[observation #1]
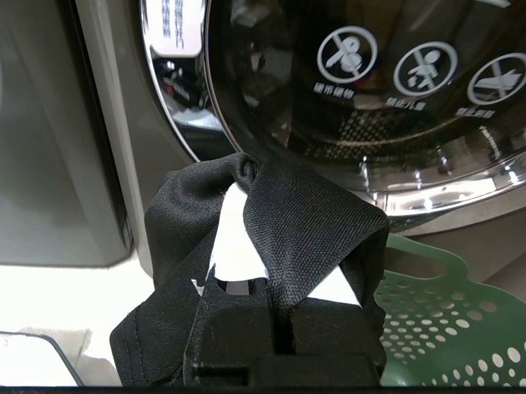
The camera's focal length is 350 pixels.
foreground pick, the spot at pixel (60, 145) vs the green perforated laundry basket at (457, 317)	the spot at pixel (60, 145)
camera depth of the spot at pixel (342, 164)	0.447 m
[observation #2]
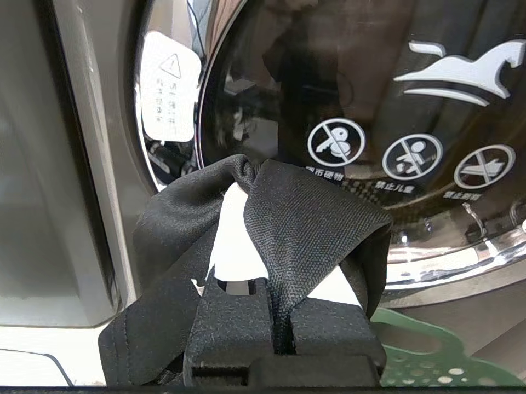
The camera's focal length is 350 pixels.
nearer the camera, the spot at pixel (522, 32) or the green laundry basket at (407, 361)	the spot at pixel (522, 32)
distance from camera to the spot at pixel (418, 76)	0.303 m
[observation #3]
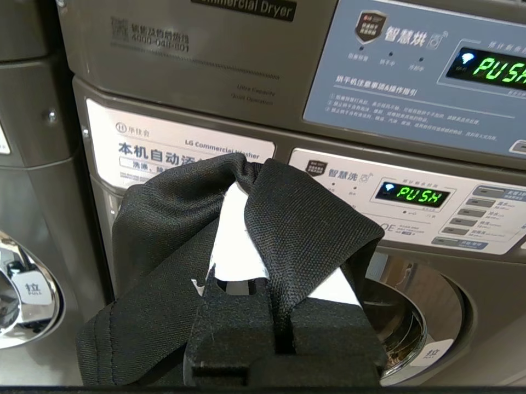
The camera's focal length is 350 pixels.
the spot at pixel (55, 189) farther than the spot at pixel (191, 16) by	0.186 m
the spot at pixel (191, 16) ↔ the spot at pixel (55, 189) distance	0.312 m
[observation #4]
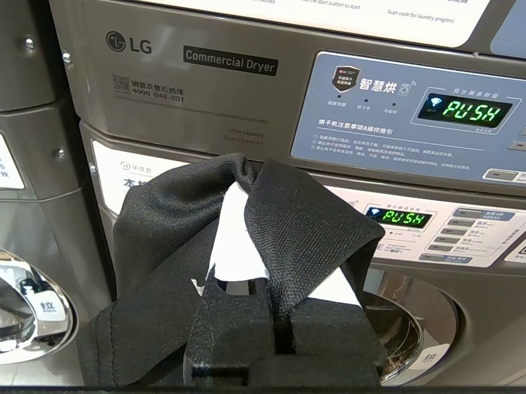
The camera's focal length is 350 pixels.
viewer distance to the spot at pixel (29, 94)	0.347 m
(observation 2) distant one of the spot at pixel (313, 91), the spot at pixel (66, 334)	the spot at pixel (66, 334)
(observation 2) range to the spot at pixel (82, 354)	0.675 m
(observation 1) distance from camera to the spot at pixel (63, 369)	0.396 m
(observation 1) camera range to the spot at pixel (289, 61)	0.342 m
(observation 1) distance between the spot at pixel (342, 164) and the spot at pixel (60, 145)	0.375 m
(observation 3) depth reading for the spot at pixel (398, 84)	0.288 m
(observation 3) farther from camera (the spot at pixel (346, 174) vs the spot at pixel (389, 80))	the spot at pixel (346, 174)
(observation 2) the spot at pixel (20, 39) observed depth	0.317 m
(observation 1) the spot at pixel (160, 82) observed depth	0.353 m
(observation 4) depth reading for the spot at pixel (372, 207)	0.390 m
